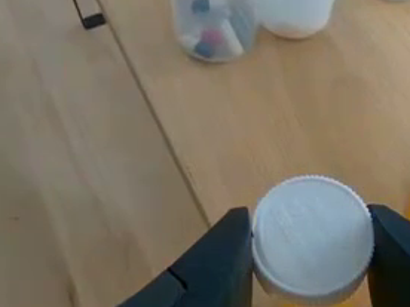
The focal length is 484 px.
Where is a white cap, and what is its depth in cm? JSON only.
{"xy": [311, 235], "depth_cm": 9.7}
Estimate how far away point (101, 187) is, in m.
0.321
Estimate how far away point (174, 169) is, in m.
0.332
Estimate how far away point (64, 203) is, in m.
0.314
